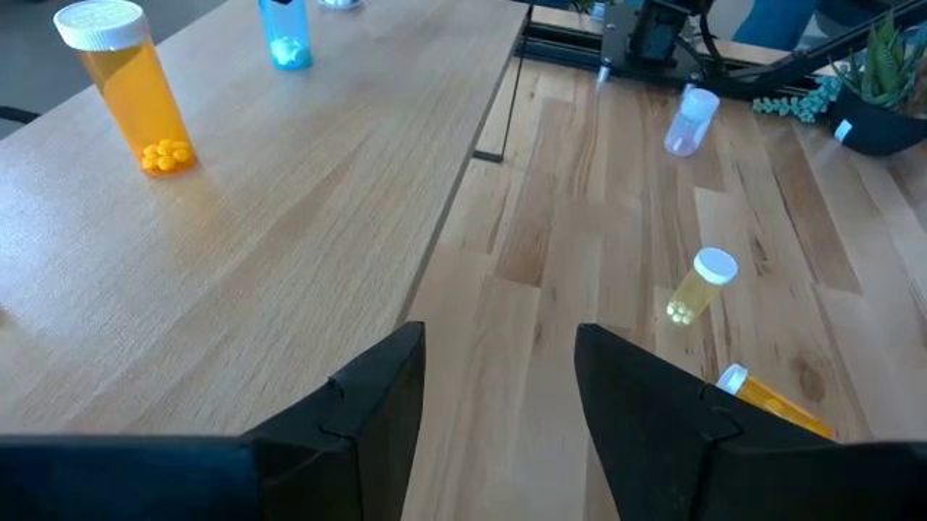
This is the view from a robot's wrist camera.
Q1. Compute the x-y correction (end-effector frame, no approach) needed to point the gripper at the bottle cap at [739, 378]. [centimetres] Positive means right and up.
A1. (16.6, -11.7)

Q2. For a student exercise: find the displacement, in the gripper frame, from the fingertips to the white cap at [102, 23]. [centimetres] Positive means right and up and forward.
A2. (-13.2, 7.8, 7.6)

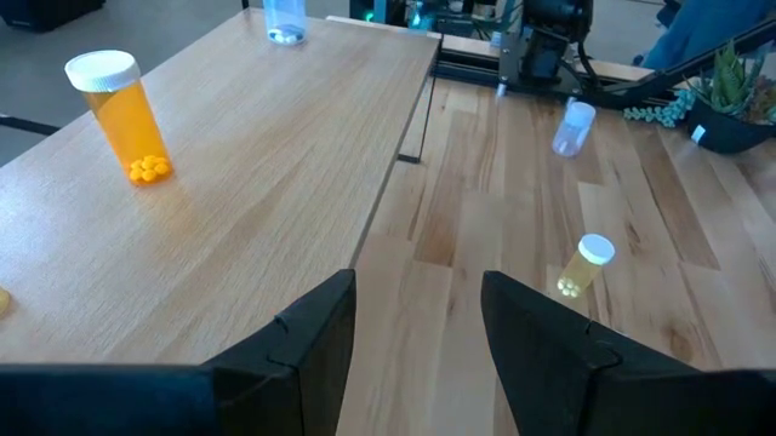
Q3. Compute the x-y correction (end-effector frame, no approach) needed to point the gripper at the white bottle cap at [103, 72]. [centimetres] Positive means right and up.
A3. (-13.3, 5.9)

